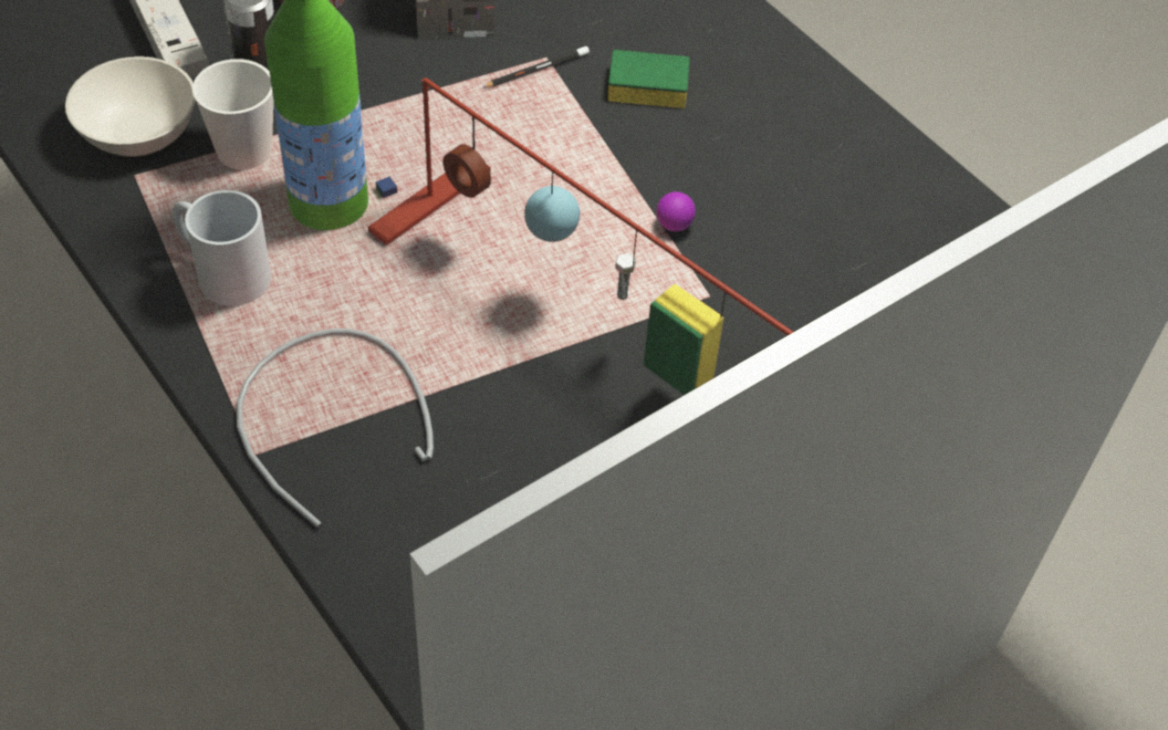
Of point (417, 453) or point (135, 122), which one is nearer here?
point (417, 453)

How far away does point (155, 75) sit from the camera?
1815mm

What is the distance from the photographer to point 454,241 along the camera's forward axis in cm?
172.1

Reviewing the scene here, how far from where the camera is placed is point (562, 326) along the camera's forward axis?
5.425 feet

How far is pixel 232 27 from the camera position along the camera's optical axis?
1769 millimetres

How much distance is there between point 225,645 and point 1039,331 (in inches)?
49.83

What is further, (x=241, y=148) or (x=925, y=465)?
(x=241, y=148)

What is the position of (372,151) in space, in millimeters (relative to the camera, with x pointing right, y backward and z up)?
(-241, -1801, 244)

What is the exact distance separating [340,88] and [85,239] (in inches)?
13.72

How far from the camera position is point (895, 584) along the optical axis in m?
1.734

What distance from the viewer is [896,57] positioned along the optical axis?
10.002 ft

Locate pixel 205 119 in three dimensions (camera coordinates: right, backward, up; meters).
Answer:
(-0.412, -1.716, 0.268)

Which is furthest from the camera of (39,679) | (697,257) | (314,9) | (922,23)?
(922,23)

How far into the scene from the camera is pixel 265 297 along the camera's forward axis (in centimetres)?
165.9

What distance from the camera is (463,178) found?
165.5 cm

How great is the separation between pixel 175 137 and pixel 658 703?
82.0 cm

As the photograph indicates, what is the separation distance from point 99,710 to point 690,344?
1.116 m

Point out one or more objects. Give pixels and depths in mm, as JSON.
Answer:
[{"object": "sponge", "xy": [648, 78], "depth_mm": 1853}]
